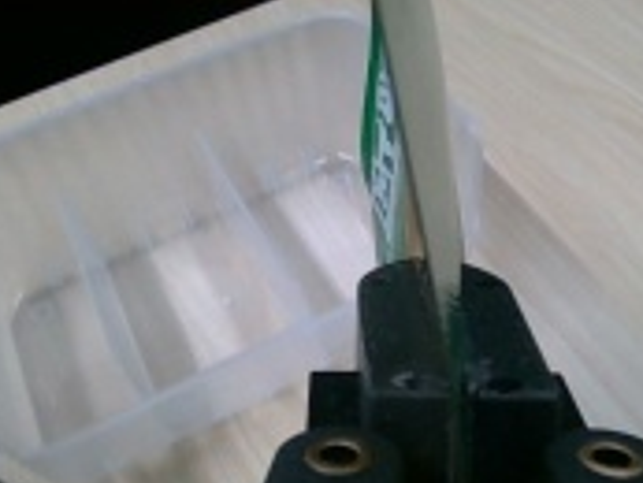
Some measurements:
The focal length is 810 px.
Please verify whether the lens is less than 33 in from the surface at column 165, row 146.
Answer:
Yes.
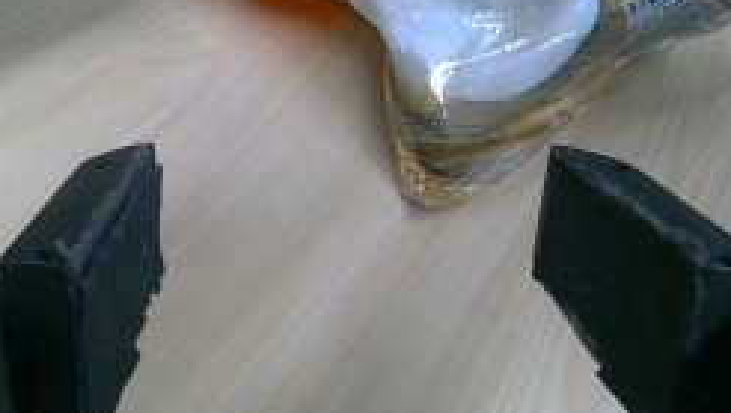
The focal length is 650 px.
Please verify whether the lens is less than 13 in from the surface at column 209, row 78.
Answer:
Yes.
